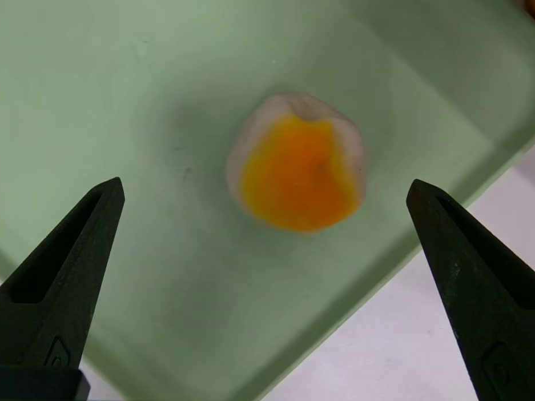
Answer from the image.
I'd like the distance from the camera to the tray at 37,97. 20.0 centimeters
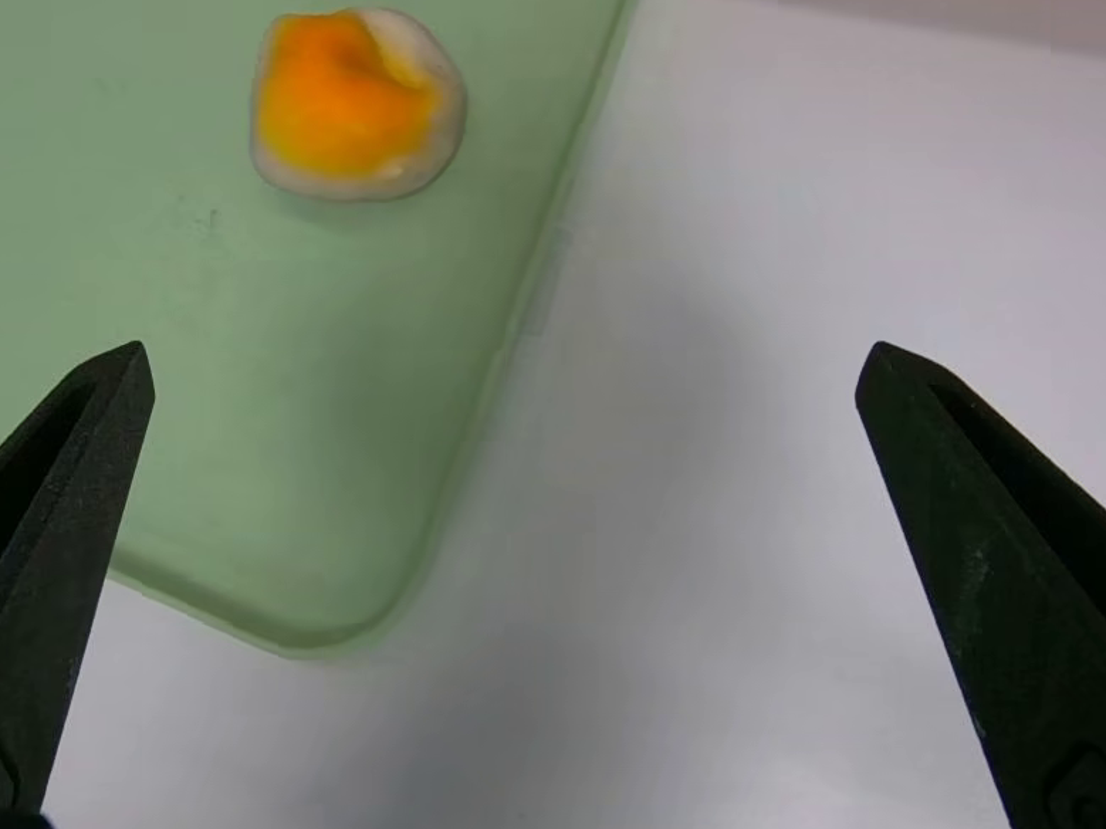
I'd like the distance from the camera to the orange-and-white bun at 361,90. 24.8 centimeters
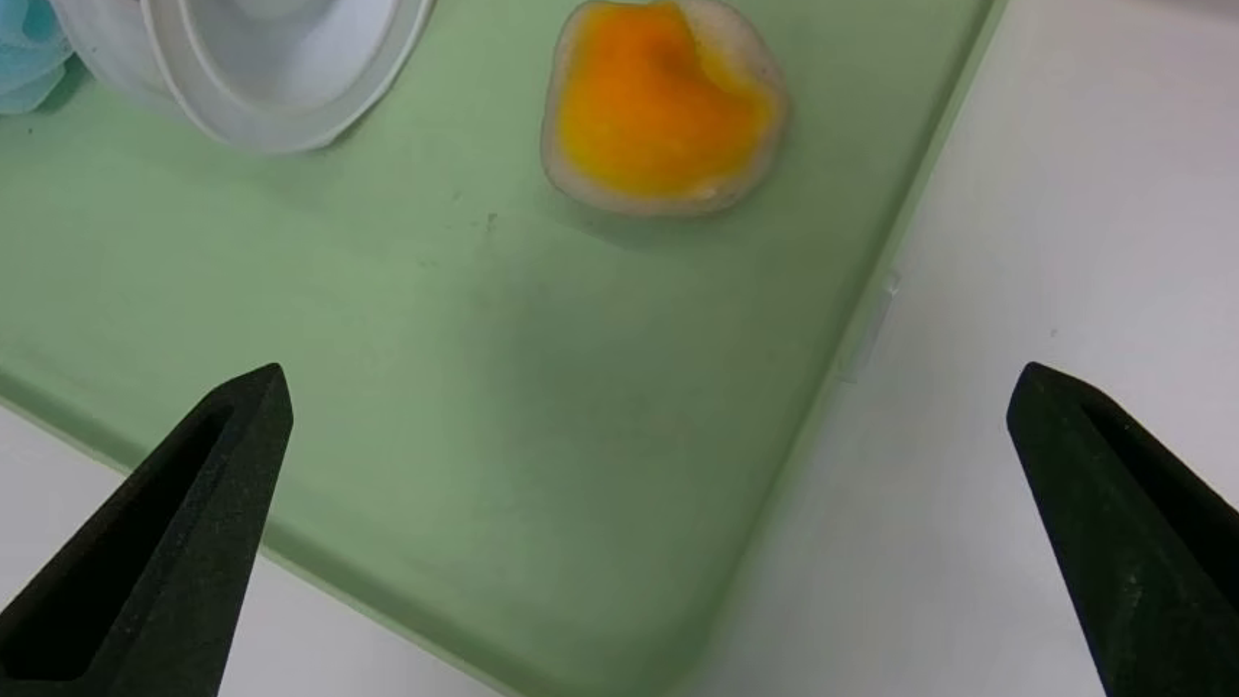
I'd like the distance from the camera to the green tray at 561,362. 26.2 centimeters
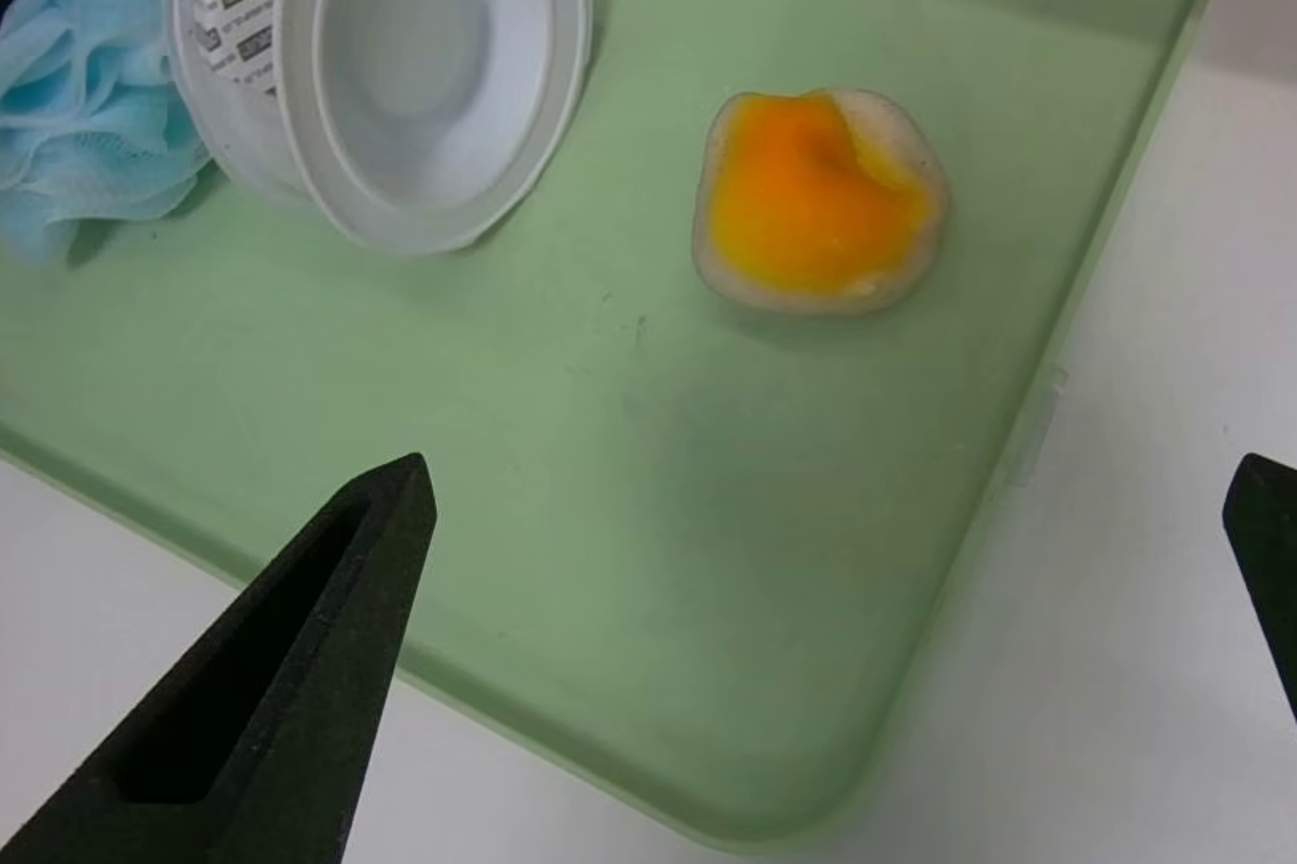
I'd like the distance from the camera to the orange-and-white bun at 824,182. 23.6 centimeters
